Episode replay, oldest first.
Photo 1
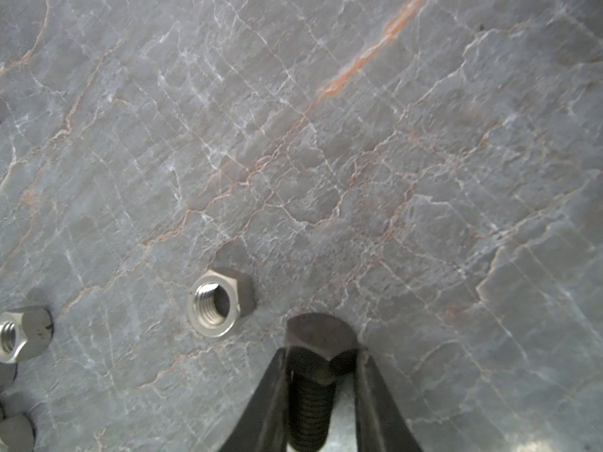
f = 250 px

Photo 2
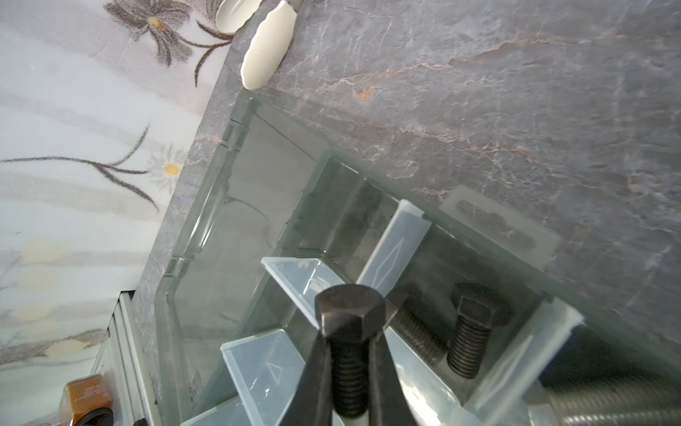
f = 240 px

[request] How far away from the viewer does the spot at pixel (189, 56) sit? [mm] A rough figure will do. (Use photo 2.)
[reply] 367 mm
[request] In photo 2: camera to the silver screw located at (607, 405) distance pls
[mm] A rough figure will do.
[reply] 92 mm
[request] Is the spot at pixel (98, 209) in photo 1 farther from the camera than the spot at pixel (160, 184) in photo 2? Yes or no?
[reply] no
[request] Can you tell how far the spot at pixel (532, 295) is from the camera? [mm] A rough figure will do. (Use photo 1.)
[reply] 81 mm
